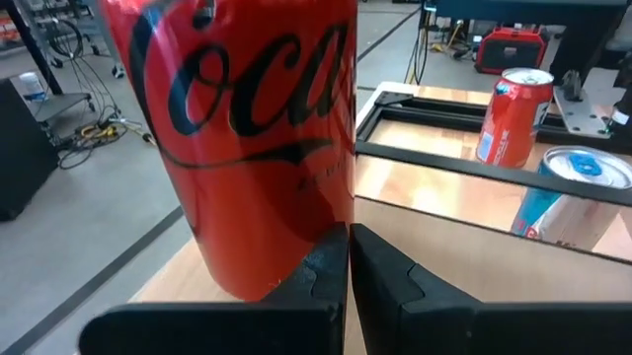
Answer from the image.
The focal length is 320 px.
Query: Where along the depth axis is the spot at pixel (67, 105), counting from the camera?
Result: About 248.5 centimetres.
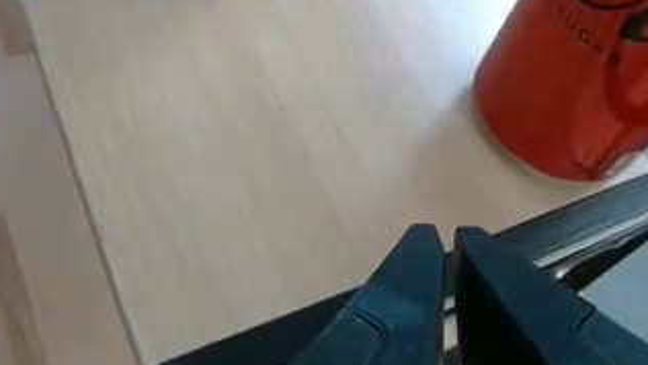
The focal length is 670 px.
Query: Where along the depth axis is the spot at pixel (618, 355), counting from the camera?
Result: About 6.3 centimetres.
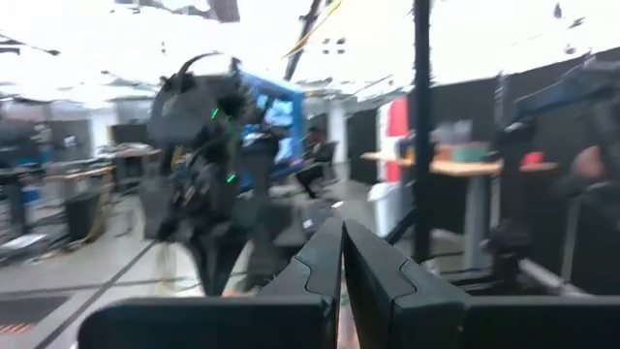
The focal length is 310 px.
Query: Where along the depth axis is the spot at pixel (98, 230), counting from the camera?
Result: About 393.3 centimetres.
